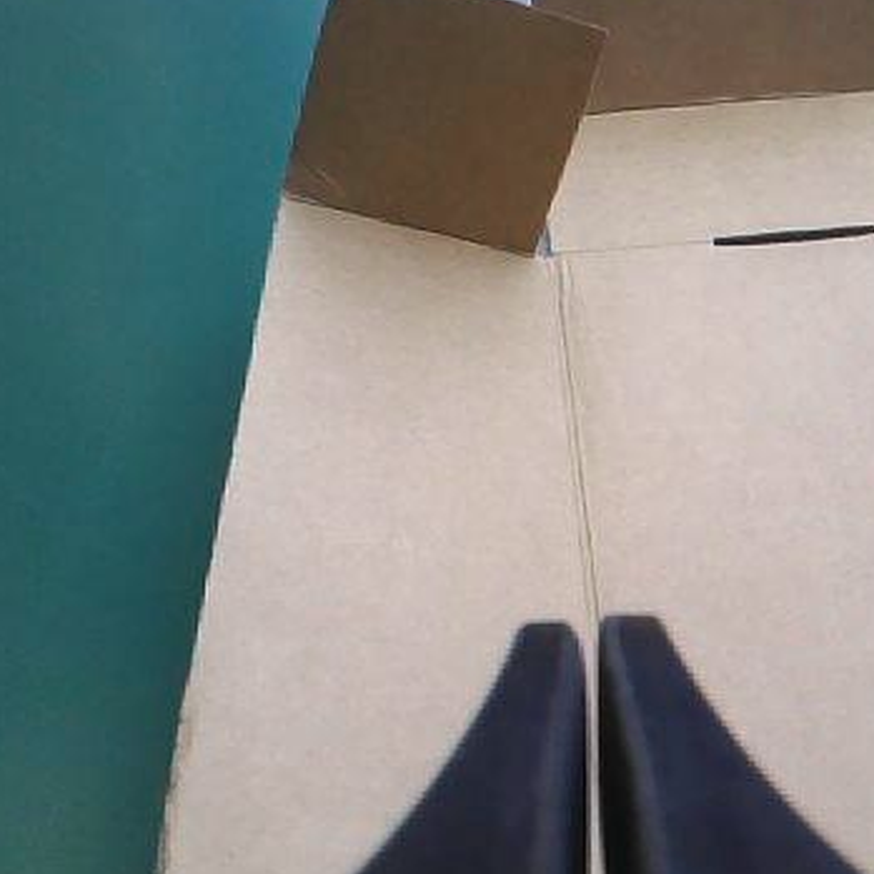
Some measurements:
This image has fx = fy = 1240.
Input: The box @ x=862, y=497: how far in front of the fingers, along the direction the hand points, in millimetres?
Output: 197 millimetres
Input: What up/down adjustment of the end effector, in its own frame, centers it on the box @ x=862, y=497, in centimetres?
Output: down: 7.3 centimetres
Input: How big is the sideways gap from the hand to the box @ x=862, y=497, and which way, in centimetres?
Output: right: 7.7 centimetres
